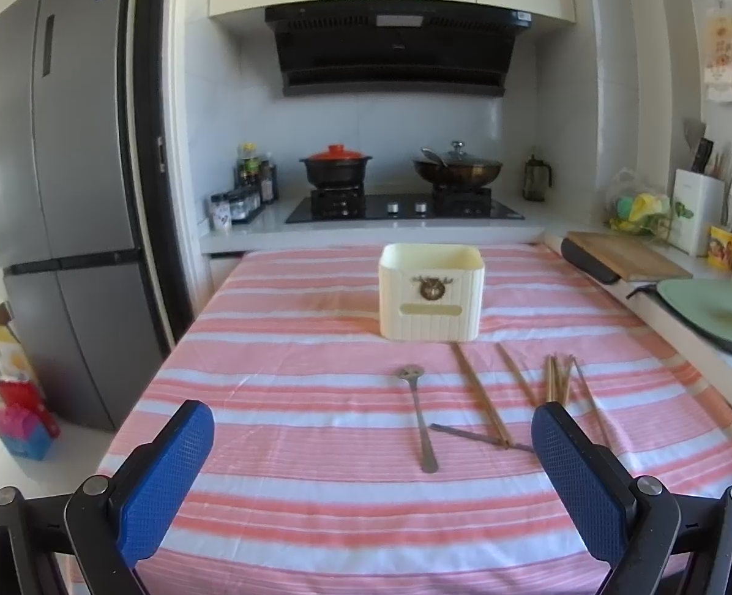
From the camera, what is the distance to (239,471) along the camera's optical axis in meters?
0.358

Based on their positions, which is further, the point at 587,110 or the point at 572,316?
the point at 587,110

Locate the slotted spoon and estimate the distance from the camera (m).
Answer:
(419, 418), 0.434 m

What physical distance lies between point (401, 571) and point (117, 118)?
1168 millimetres

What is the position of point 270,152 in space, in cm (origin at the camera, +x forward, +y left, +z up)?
(144.0, 39.3, 59.8)

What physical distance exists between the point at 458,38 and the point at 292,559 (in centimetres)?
149.1

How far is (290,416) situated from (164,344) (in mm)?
863

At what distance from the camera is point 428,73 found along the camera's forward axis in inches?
48.80

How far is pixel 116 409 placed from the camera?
1235mm

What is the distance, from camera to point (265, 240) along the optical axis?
1024mm

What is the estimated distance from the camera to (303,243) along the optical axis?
1027 mm

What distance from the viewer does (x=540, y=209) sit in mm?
1261

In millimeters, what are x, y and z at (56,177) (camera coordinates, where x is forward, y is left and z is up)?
(857, 989, 382)

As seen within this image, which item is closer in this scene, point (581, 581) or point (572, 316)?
point (581, 581)

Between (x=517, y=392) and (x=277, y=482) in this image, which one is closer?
(x=277, y=482)

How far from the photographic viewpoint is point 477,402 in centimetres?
45.3

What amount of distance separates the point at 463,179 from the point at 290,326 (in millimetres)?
798

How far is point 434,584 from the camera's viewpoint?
242 mm
